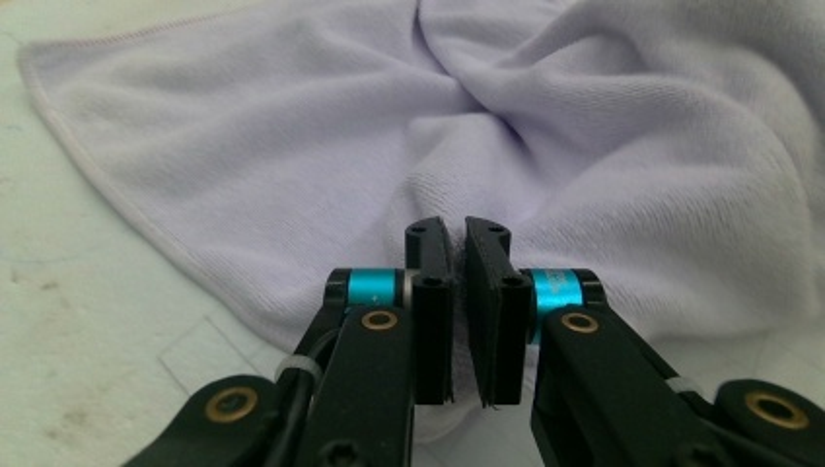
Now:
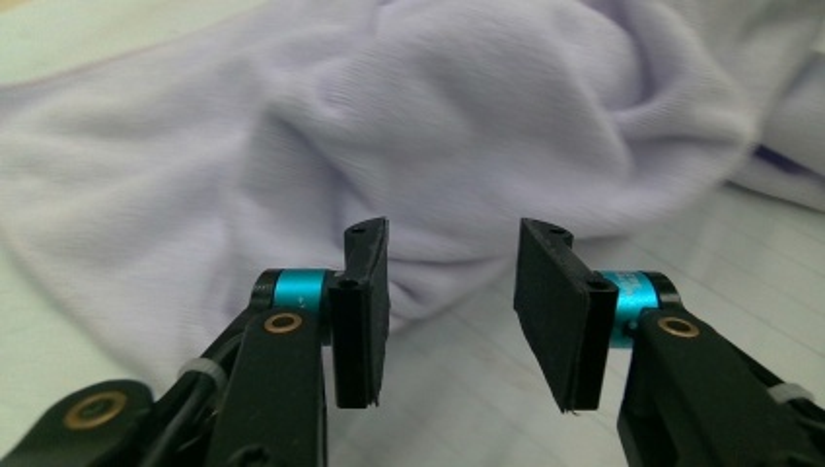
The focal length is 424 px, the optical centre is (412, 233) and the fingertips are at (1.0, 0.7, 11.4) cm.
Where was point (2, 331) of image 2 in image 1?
[82, 248]
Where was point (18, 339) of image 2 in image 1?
[97, 254]
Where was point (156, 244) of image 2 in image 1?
[222, 179]
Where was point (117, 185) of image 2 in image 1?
[184, 129]
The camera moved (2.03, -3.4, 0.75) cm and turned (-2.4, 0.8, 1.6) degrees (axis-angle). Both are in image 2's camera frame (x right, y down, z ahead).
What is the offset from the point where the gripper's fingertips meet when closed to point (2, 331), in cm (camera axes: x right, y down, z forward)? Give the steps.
In image 1: (82, 248)
Lens distortion: small
Corrected for the turn = (82, 248) rotated by (2.4, -0.8, -1.6) degrees = (73, 240)
Parallax in y = 240 - 331 = -91 px
Pixels from centre = 240 - 233 = 7 px
Depth = (focal length · move down - pixels from centre · move ahead) / parallax = (424 · (-3.4) - 7 · 0.75) / (-91) = (-1441.6 - 5.25) / (-91) = -1446.85 / (-91) = 15.9 cm
Right of the camera = (x - centre x) · depth / focal length = (2 - 412) · 15.9 / 424 = -15.4 cm
Down from the camera = (y - centre y) · depth / focal length = (331 - 233) · 15.9 / 424 = 3.7 cm
From the fingertips = (right, down, depth) - fingertips = (-15.4, 3.7, 15.9) - (1.0, 0.7, 11.4) = (-16.4, 3.0, 4.5) cm
Would the fingertips close on that exact spot? no
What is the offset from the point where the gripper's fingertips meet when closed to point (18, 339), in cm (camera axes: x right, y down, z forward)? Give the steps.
In image 1: (97, 254)
Lens distortion: small
Corrected for the turn = (97, 254) rotated by (2.4, -0.8, -1.6) degrees = (89, 245)
Parallax in y = 245 - 339 = -94 px
Pixels from centre = 245 - 233 = 12 px
Depth = (focal length · move down - pixels from centre · move ahead) / parallax = (424 · (-3.4) - 12 · 0.75) / (-94) = (-1441.6 - 9) / (-94) = -1450.6 / (-94) = 15.4 cm
Right of the camera ≈ -14.5 cm
Down from the camera ≈ 3.9 cm
From the fingertips = (right, down, depth) - fingertips = (-14.5, 3.9, 15.4) - (1.0, 0.7, 11.4) = (-15.5, 3.2, 4.0) cm
Would the fingertips close on that exact spot? no
